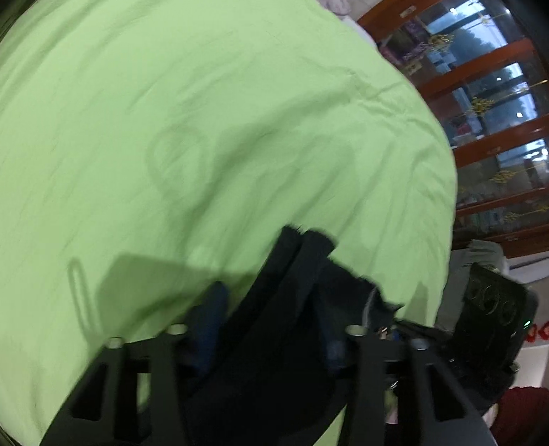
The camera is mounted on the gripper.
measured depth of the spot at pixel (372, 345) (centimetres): 6.7
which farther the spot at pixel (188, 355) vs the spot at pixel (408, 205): spot at pixel (408, 205)
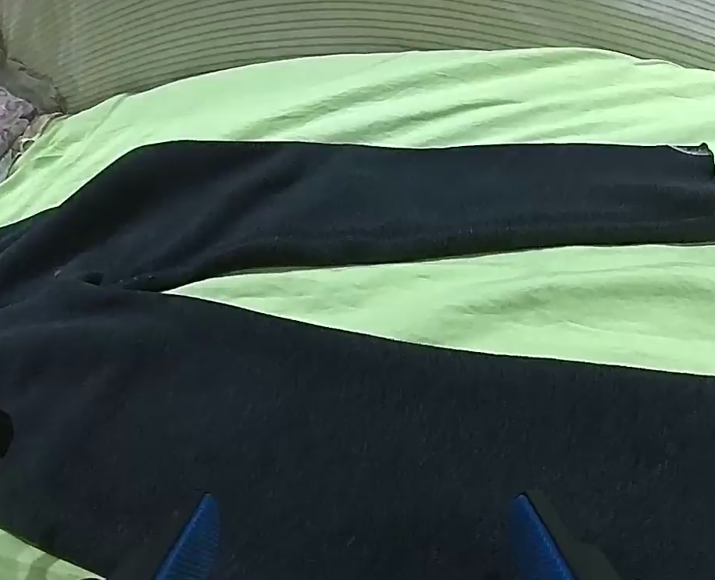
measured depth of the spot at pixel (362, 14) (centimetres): 44.5
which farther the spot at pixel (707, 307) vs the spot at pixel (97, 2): spot at pixel (97, 2)
